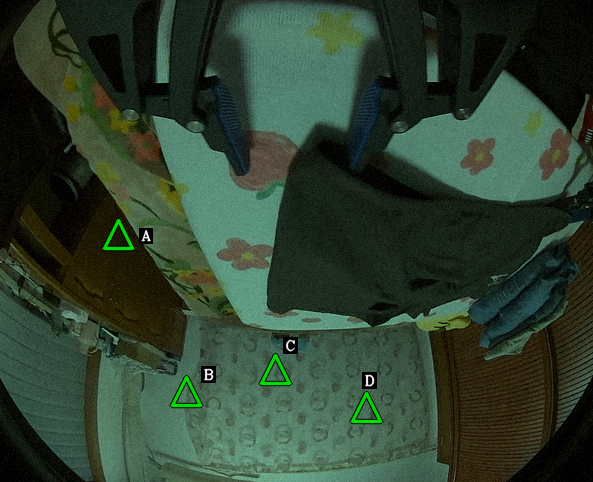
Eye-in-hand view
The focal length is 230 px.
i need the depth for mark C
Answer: 172 cm.
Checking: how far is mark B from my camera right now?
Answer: 154 cm.
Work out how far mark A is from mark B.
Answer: 147 cm.
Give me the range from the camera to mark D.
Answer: 150 cm.
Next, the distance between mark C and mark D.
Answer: 84 cm.
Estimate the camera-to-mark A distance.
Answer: 109 cm.
